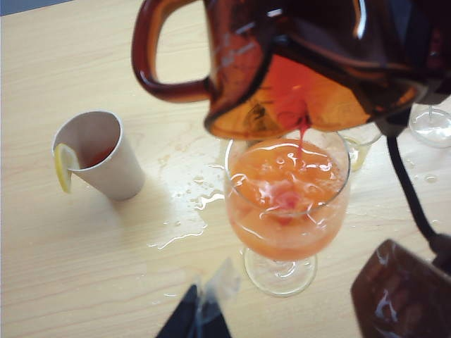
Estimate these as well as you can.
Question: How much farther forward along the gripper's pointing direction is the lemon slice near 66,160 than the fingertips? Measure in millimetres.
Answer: Around 206 millimetres to go.

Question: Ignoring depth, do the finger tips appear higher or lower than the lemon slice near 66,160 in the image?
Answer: In the image, the finger tips appear lower than the lemon slice near 66,160.

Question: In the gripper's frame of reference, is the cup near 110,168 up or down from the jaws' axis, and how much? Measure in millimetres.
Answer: You'd move 77 millimetres down.

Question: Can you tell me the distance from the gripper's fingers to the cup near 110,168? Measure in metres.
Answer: I'd put it at 0.260 metres.

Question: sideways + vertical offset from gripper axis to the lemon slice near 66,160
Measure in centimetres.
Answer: Shift 15.0 centimetres left and 6.1 centimetres down.

